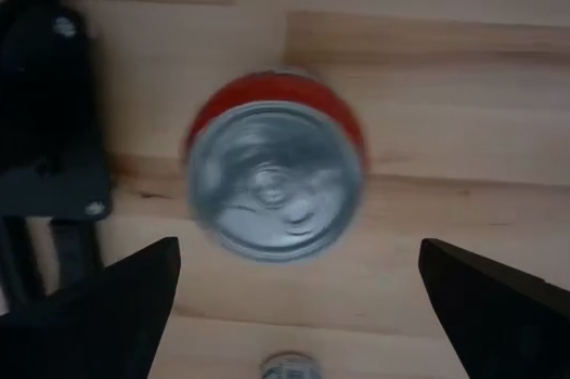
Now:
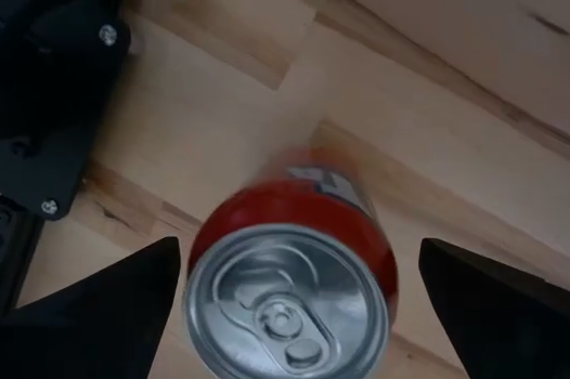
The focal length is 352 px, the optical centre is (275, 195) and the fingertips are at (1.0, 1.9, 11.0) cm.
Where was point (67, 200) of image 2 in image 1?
[106, 196]
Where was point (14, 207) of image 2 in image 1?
[68, 223]
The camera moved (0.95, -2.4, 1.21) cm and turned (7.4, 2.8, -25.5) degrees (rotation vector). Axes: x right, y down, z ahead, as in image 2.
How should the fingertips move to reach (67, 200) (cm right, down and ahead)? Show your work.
Same point in image 1: (106, 196)
Lens distortion: small
Without the rotation = (106, 196) rotated by (-7.4, -2.8, 25.5) degrees = (92, 162)
Parallax in y = 162 - 200 = -38 px
Pixels from centre = 162 - 195 = -33 px
Depth = (focal length · move down - pixels from centre · move ahead) / parallax = (352 · (-2.4) - (-33) · 1.21) / (-38) = (-844.8 - (-39.93)) / (-38) = -804.87 / (-38) = 21.2 cm
Right of the camera = (x - centre x) · depth / focal length = (67 - 275) · 21.2 / 352 = -12.5 cm
Down from the camera = (y - centre y) · depth / focal length = (200 - 195) · 21.2 / 352 = 0.3 cm
Offset = (right, down, depth) - fingertips = (-12.5, 0.3, 21.2) - (1.0, 1.9, 11.0) = (-13.5, -1.6, 10.2) cm
Would the fingertips close on that exact spot? no
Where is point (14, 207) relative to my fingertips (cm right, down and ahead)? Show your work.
Same point in image 1: (68, 223)
Lens distortion: small
Without the rotation = (68, 223) rotated by (-7.4, -2.8, 25.5) degrees = (43, 170)
Parallax in y = 170 - 207 = -37 px
Pixels from centre = 170 - 195 = -25 px
Depth = (focal length · move down - pixels from centre · move ahead) / parallax = (352 · (-2.4) - (-25) · 1.21) / (-37) = (-844.8 - (-30.25)) / (-37) = -814.55 / (-37) = 22.0 cm
Right of the camera ≈ -16.5 cm
Down from the camera ≈ 0.8 cm
Offset = (right, down, depth) - fingertips = (-16.5, 0.8, 22.0) - (1.0, 1.9, 11.0) = (-17.5, -1.1, 11.0) cm
Would the fingertips close on that exact spot? no
